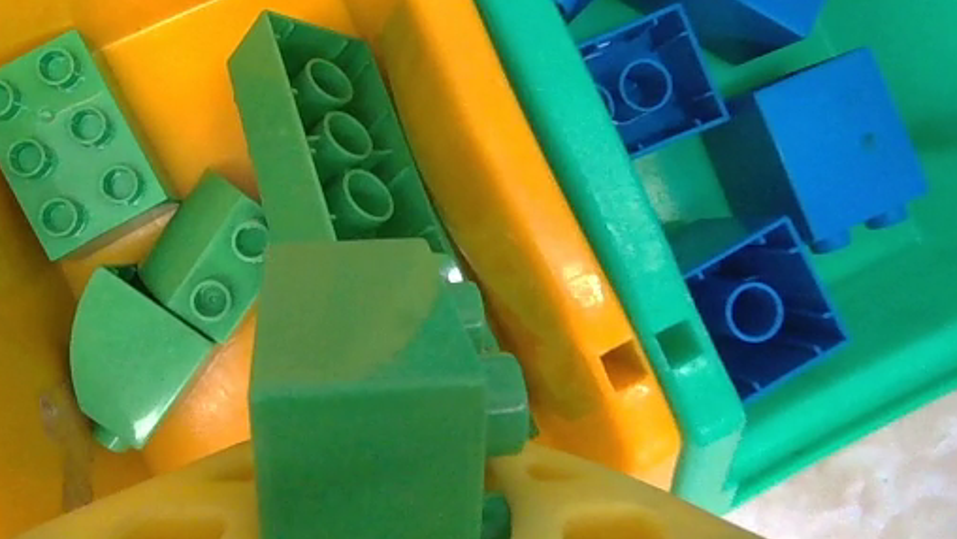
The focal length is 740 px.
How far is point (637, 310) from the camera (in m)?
0.125
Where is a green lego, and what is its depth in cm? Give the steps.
Position in the image: (57, 144)
Opposite edges: (18, 59), (114, 236)
Apparent span = √((114 - 18)² + (236 - 59)²) = 201 px
Real span ≈ 4.7 cm
Depth = focal length × real span / apparent span = 740 × 4.7 / 201 = 17.3 cm
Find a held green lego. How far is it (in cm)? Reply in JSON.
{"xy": [366, 436], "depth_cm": 6.0}
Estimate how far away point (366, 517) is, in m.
0.063
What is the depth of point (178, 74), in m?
0.196
